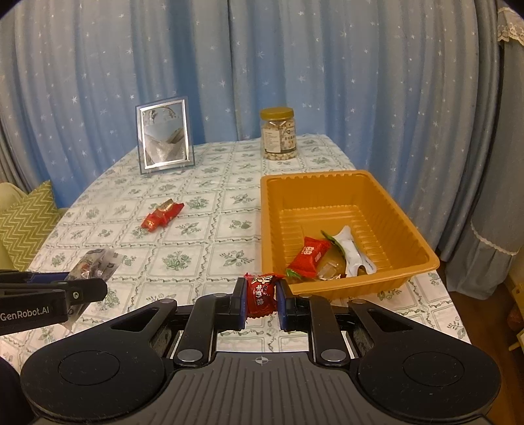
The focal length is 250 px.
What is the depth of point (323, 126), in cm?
85.1
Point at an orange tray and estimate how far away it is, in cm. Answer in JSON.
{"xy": [301, 205], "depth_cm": 46.2}
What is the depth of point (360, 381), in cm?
4.5
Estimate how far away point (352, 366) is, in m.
0.053
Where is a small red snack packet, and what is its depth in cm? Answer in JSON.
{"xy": [306, 260], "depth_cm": 32.1}
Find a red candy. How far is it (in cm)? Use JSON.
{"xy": [261, 286], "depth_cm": 13.0}
